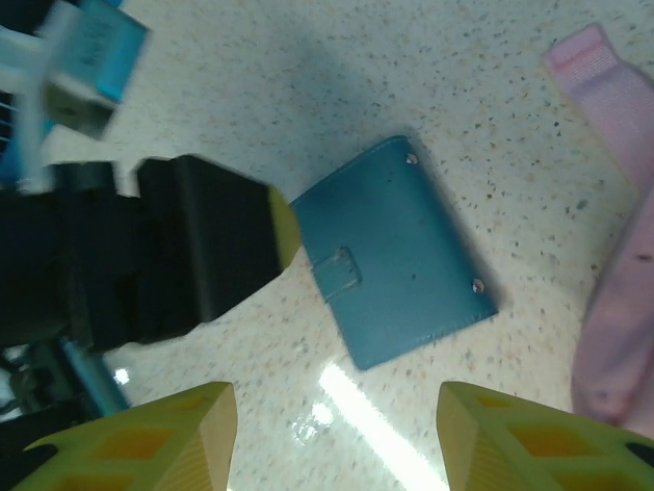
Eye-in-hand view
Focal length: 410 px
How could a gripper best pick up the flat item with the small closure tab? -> Grip it gently by two opposite edges and lift it level, keeping clear of the tab so it doesn't come open.
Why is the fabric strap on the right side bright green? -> It isn't green; it's pink.
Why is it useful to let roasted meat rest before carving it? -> Resting helps the meat hold on to its juices, so less runs out when it is cut.
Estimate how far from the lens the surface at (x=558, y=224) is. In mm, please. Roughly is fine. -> 191
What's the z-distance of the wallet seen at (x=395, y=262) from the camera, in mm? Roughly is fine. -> 205
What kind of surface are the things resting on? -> They are on a shiny, pale, speckled surface that reflects a bright light.
